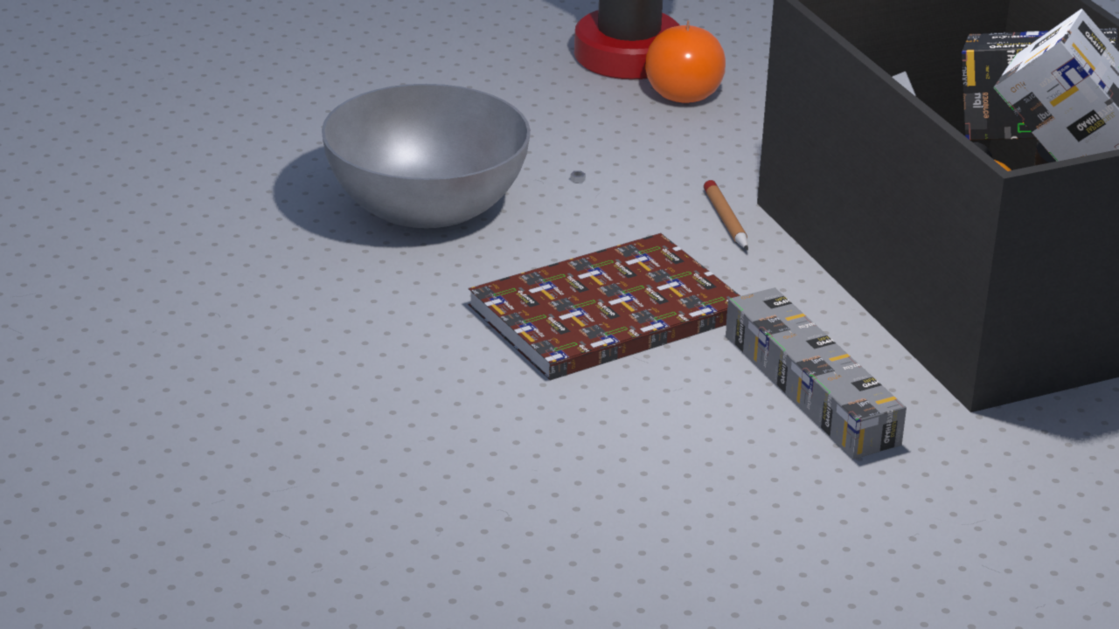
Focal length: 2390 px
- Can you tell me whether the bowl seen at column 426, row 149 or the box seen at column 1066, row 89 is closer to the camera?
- The box
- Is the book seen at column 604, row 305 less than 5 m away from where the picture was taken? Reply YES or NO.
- YES
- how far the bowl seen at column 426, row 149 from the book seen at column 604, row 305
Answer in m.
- ~0.32 m
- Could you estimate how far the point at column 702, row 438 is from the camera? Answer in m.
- ~1.93 m
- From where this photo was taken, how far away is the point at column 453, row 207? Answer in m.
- ~2.15 m
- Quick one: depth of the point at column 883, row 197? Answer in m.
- ~2.04 m
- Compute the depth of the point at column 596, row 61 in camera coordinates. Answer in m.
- ~2.48 m
